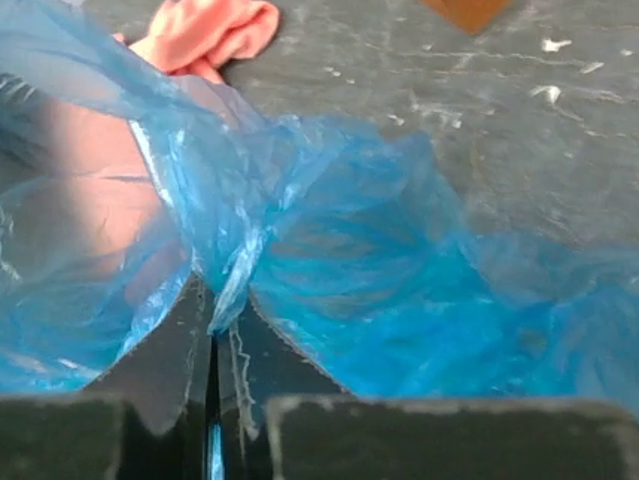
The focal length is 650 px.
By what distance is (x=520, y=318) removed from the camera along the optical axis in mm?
233

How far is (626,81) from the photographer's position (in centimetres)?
27.0

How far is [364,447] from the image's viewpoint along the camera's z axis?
3.3 cm

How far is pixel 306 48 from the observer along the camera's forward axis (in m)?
0.39

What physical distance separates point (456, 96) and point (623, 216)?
9.8 centimetres

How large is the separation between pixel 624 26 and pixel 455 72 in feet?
0.24

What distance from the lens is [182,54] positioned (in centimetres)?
41.1

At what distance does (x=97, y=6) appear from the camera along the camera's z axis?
603 mm

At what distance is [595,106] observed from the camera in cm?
27.4

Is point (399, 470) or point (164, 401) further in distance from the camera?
point (164, 401)

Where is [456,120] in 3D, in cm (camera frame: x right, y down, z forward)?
(6.2, -5.6, 31.0)

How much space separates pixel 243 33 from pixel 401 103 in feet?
0.45

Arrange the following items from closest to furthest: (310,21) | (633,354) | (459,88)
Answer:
1. (633,354)
2. (459,88)
3. (310,21)

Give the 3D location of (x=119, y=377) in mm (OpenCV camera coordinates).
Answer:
(-26, 18, 82)

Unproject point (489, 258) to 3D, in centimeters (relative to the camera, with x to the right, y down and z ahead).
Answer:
(6.5, 0.7, 26.4)

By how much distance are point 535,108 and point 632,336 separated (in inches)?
4.17

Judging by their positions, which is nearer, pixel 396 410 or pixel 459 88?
pixel 396 410

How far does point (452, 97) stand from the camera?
316mm

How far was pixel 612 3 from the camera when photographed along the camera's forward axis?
0.941 ft

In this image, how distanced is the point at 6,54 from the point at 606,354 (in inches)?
8.07

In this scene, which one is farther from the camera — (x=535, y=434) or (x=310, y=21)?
(x=310, y=21)

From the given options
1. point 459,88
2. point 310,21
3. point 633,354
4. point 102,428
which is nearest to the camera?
point 102,428

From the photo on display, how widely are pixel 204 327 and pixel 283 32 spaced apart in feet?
1.12
